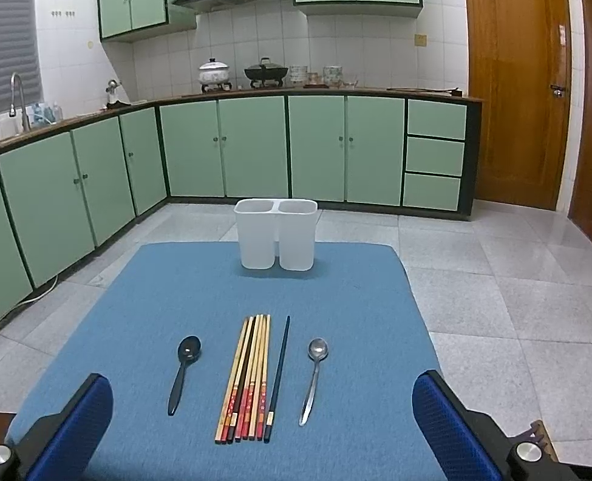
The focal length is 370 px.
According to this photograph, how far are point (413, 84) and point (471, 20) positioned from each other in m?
0.70

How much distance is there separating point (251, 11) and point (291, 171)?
1.35 metres

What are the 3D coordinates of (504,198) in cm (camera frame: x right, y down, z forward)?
(166.5, -35.4, 263.4)

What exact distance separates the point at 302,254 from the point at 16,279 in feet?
4.76

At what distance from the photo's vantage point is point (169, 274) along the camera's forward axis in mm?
712

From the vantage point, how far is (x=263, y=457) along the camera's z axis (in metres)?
0.35

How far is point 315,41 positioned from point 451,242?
1703 mm

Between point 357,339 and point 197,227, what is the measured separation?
1.85m

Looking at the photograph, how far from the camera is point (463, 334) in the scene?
4.189ft

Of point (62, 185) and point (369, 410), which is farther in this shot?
point (62, 185)

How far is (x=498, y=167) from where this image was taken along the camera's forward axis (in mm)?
2547

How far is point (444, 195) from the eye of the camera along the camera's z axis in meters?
2.22

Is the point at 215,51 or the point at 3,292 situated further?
the point at 215,51

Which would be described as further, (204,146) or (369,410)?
(204,146)

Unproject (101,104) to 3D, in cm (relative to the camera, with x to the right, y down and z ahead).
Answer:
(-148.2, -108.7, 247.7)

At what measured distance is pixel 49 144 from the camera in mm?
1487

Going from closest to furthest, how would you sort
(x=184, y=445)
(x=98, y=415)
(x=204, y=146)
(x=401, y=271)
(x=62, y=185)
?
1. (x=98, y=415)
2. (x=184, y=445)
3. (x=401, y=271)
4. (x=62, y=185)
5. (x=204, y=146)

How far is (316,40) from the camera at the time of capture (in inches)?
97.19

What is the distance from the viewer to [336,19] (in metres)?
2.37

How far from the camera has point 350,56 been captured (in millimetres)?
2470

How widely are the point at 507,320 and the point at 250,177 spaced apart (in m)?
1.81

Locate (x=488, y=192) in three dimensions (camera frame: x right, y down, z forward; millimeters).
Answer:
(1519, -397, 2645)

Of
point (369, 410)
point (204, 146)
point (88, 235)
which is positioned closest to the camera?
point (369, 410)
